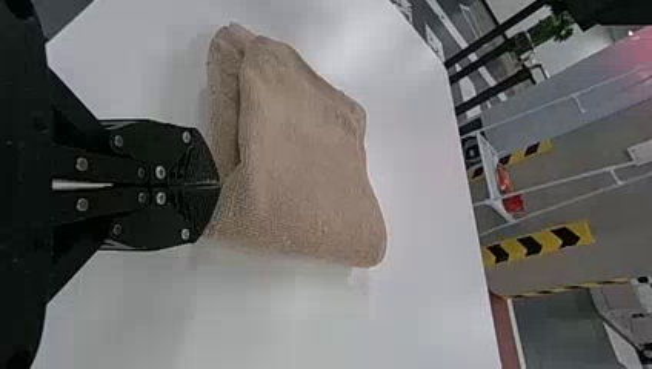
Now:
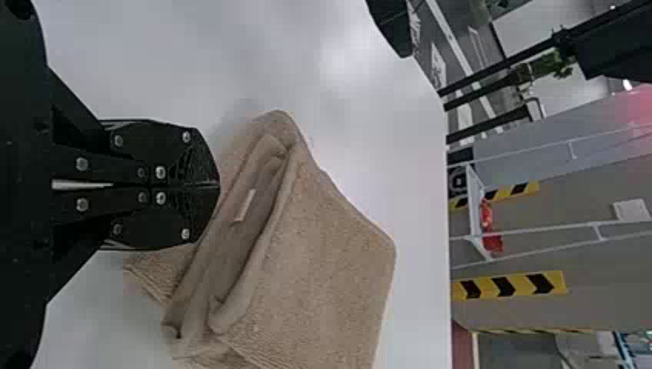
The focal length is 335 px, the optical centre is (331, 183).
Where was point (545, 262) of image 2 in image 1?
[567, 214]
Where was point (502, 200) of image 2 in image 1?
[516, 163]
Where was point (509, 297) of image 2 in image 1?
[537, 255]
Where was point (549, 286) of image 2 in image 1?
[575, 238]
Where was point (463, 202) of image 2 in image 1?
[479, 171]
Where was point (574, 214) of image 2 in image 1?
[590, 165]
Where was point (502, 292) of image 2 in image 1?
[529, 252]
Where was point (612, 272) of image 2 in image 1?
[636, 214]
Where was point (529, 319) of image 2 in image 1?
[561, 275]
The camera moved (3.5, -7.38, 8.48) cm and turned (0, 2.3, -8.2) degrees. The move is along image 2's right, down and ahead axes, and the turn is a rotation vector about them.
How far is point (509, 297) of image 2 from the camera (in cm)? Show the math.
Match in image 1: (537, 255)
Lens distortion: small
Corrected for the turn = (537, 255) rotated by (0, -2.3, 8.2) degrees = (507, 280)
Parallax in y = 280 − 297 = -17 px
Pixels from centre = 280 − 183 = 97 px
Depth = (focal length × move down − pixels from centre × move ahead) / parallax = (335 × (-7.38) − 97 × 8.48) / (-17) = (-2472.3 − 822.56) / (-17) = -3294.86 / (-17) = 193.8 cm
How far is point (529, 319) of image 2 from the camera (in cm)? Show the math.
Match in image 1: (561, 275)
Lens distortion: small
Corrected for the turn = (561, 275) rotated by (0, -2.3, 8.2) degrees = (527, 303)
Parallax in y = 303 − 319 = -16 px
Pixels from centre = 303 − 183 = 120 px
Depth = (focal length × move down − pixels from centre × move ahead) / parallax = (335 × (-7.38) − 120 × 8.48) / (-16) = (-2472.3 − 1017.6) / (-16) = -3489.9 / (-16) = 218.1 cm
